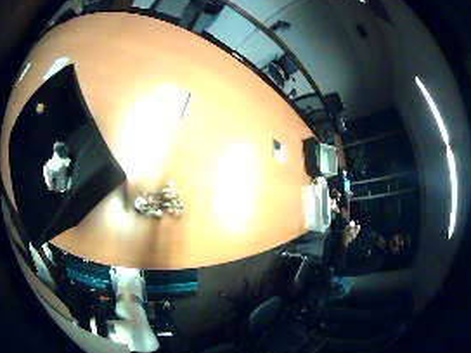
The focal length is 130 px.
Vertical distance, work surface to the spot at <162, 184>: 0.0 cm
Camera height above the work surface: 50.6 cm
